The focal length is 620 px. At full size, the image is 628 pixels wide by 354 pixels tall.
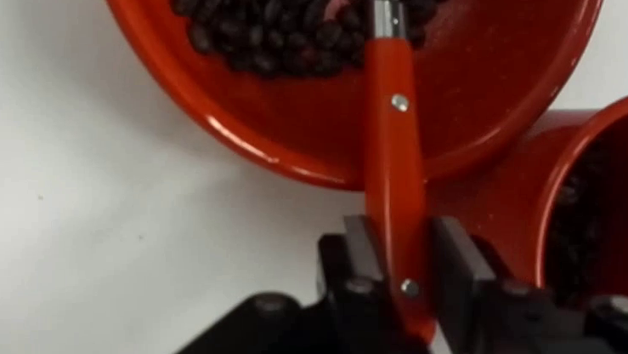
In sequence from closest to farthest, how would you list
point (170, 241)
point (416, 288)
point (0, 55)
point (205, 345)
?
point (205, 345), point (416, 288), point (0, 55), point (170, 241)

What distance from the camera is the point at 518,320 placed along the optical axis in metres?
0.120

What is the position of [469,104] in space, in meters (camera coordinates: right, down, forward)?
(0.052, -0.024, 0.211)

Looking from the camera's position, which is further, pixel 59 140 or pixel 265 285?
pixel 265 285

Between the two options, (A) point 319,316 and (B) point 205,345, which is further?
(A) point 319,316

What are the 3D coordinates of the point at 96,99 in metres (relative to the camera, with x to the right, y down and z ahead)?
(-0.071, -0.025, 0.200)

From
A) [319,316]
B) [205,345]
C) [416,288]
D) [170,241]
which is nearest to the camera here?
[205,345]

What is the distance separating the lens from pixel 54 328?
0.652 ft

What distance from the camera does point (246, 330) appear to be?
111 mm

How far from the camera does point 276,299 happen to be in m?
0.120

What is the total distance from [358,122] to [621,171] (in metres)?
0.096

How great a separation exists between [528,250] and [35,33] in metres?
0.159

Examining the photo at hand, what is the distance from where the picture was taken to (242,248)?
0.726 ft

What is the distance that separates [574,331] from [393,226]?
0.188 feet

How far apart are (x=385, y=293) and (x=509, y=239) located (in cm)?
6.2

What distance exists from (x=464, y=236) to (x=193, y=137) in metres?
0.100

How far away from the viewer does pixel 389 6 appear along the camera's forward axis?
7.47 inches

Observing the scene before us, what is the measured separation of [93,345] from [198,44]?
105 mm

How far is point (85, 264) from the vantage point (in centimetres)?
20.1

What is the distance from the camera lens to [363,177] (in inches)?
7.23

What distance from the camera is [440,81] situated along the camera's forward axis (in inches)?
8.79

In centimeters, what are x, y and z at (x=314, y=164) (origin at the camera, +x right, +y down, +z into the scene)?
(0.0, -0.3, 17.9)

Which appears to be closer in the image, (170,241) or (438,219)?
(438,219)
